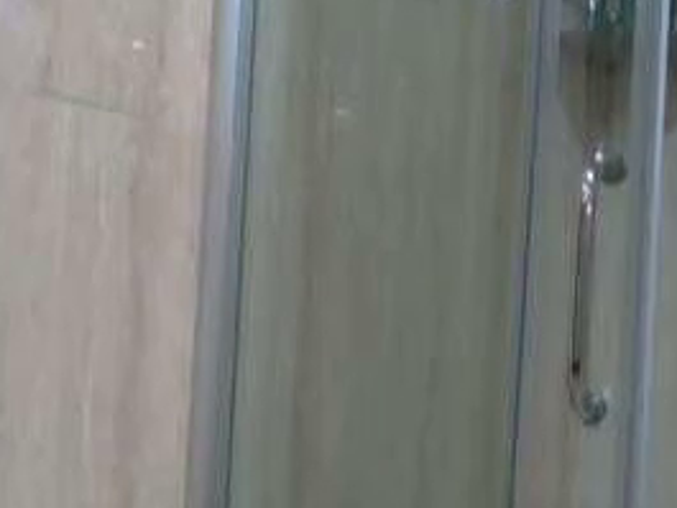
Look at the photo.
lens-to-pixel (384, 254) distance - 794 millimeters.
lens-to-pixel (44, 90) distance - 795 millimeters.
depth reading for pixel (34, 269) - 787 millimeters.
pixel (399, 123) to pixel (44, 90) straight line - 346 millimeters.
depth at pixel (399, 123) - 799 millimeters.
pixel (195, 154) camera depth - 924 millimeters.
